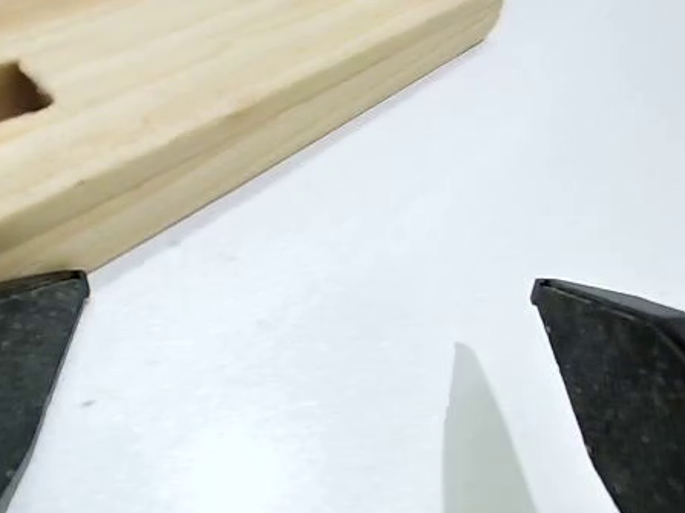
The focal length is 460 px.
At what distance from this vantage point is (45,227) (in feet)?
0.274

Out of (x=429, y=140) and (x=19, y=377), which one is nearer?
(x=19, y=377)

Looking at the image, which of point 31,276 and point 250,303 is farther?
point 250,303

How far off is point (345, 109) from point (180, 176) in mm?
63

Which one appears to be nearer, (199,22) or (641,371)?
(641,371)

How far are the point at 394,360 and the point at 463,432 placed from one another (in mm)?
22

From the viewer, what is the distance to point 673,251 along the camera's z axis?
0.168 m

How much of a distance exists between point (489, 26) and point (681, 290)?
0.125 m

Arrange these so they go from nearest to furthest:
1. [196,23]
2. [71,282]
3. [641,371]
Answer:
[641,371] < [71,282] < [196,23]

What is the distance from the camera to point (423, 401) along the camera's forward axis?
108mm

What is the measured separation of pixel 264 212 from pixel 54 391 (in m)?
0.063

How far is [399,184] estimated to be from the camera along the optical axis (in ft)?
0.473

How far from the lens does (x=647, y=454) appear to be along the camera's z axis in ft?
0.228

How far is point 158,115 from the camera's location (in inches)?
3.75

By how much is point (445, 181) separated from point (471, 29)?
2.99 inches

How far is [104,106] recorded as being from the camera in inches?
3.61

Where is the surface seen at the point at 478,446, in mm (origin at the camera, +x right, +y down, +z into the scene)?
(30, 43, 106)

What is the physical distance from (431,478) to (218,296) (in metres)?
0.061

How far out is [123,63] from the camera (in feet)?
0.326

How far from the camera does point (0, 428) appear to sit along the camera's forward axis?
0.222 ft

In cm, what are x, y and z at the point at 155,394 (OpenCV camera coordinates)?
(-3.8, 2.8, 9.2)

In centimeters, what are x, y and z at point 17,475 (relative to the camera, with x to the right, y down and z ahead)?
(-5.7, 3.8, 7.8)

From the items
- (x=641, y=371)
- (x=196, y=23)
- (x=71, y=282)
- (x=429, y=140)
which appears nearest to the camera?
(x=641, y=371)
